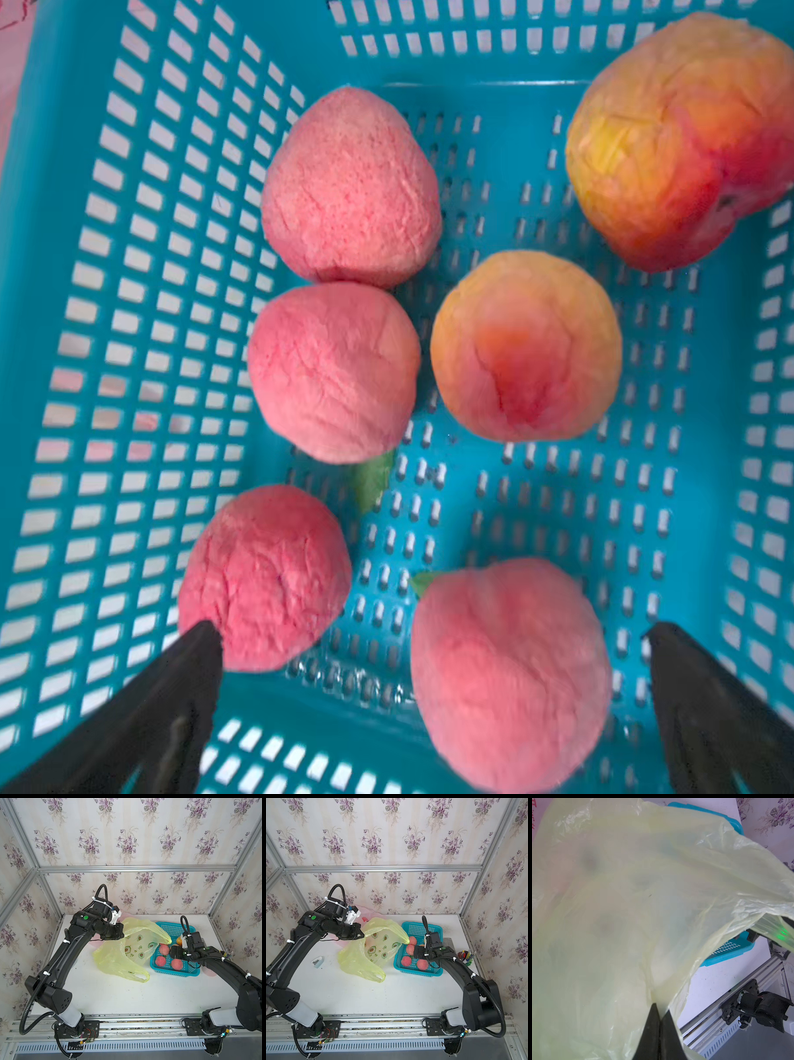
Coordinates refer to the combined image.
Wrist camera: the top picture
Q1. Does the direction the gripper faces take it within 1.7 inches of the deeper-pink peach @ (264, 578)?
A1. no

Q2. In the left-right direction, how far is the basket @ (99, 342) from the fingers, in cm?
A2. Close to 11.2 centimetres left.

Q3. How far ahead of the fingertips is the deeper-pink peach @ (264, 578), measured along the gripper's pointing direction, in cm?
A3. About 5.0 centimetres, forward only.

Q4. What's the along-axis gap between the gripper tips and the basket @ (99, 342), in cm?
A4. 7.7 centimetres.

